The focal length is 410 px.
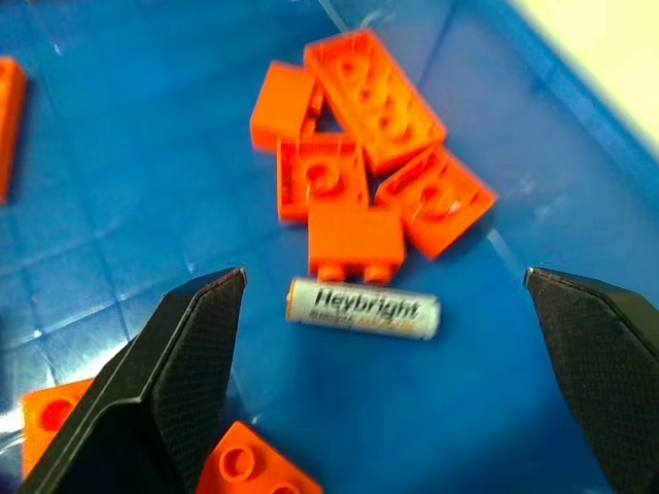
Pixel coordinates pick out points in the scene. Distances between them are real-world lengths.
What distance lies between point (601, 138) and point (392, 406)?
14.7 centimetres

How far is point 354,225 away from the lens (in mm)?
138

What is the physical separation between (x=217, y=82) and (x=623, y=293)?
16.5 cm

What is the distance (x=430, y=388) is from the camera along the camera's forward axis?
0.127 meters

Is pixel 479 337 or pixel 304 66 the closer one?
pixel 479 337

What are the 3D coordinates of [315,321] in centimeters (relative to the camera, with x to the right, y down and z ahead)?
(-0.3, 2.4, 12.9)

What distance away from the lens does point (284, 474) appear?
10.8 centimetres

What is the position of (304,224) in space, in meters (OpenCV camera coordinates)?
(-0.008, -0.008, 0.150)

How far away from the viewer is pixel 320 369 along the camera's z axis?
0.126 meters

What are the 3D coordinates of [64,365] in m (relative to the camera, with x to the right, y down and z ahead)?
(-0.080, 0.037, 0.124)

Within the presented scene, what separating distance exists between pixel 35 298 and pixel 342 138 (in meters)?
0.119

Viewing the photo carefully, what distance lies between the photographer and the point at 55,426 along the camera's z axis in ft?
0.361

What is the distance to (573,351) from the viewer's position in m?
0.084

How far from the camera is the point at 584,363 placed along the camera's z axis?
3.16 inches

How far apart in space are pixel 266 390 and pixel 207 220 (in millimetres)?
64

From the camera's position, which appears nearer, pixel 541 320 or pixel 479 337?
pixel 541 320

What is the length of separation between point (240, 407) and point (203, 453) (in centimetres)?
4.9

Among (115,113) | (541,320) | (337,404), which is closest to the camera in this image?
(541,320)

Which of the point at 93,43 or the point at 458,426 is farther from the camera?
the point at 93,43

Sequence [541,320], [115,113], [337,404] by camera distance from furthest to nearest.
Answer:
[115,113] → [337,404] → [541,320]

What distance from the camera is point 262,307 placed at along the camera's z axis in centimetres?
13.4

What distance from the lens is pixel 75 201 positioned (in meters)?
0.148

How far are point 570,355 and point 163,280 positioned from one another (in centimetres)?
12.0
